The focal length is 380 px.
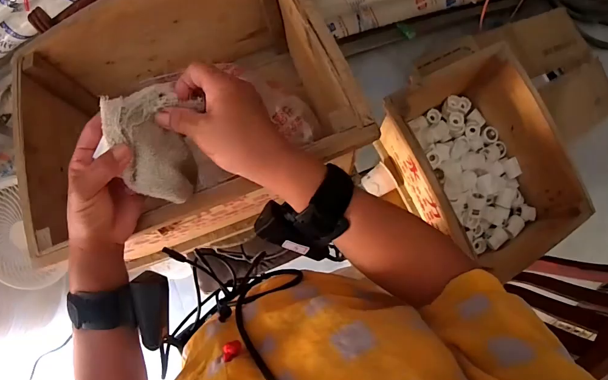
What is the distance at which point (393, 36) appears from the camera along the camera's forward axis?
132.1cm

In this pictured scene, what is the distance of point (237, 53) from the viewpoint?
629 millimetres

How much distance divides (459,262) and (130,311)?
0.31 meters

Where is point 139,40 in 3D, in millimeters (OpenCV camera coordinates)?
(-248, -223, 493)

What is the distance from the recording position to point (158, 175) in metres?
0.30

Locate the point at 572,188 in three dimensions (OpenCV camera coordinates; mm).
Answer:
(555, 7, 629)

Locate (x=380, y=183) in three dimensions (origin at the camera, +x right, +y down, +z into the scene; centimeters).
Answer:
(17.4, -1.5, 84.5)

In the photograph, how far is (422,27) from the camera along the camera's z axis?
1.28 meters

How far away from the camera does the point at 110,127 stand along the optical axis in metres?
0.28

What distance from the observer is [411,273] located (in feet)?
1.01

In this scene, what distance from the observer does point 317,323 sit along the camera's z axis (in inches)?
10.42

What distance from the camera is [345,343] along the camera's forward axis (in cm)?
22.9

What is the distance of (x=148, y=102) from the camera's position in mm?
296

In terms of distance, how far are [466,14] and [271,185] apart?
1.29 meters
